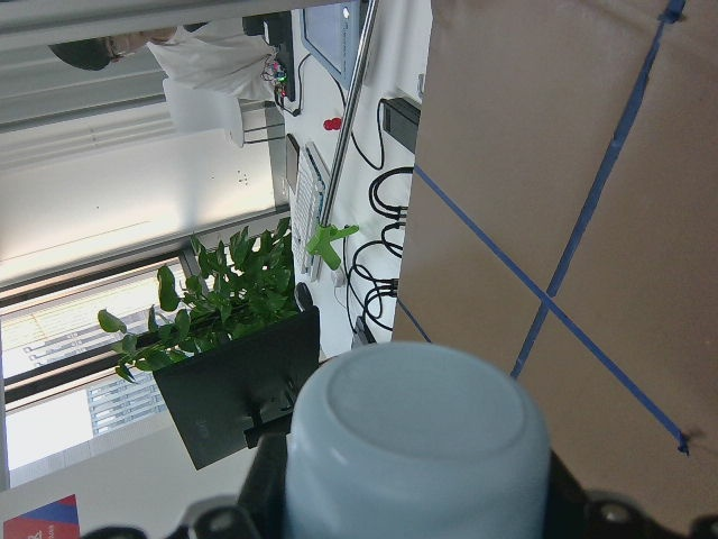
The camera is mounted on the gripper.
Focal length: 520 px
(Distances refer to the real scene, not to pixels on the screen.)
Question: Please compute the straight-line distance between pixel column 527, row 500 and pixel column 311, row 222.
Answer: 114.4 centimetres.

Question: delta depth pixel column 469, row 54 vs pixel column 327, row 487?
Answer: 37.0 centimetres.

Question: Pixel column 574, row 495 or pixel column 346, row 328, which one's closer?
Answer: Pixel column 574, row 495.

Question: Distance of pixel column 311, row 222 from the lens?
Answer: 123.0 centimetres.

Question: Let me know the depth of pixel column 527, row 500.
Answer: 10.7 centimetres.

